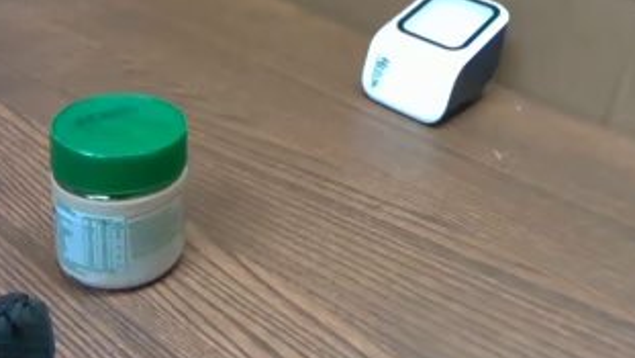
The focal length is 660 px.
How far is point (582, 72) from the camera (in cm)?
63.9
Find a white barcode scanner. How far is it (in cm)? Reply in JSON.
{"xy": [437, 46], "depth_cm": 57.4}
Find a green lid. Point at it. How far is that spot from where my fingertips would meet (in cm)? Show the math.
Where the fingertips would meet: pixel (392, 331), depth ≈ 9.5 cm
Green lid: pixel (117, 131), depth ≈ 33.0 cm
Forward = object depth - fingertip depth = 33.0 - 9.5 = 23.5 cm
Right of the fingertips ≈ -13.8 cm
Down from the fingertips ≈ -1.3 cm
Distance = sqrt(forward^2 + right^2 + down^2) = sqrt(23.5^2 + (-13.8)^2 + (-1.3)^2) = 27.3 cm
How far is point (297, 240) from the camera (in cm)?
40.7
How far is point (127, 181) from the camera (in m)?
0.318
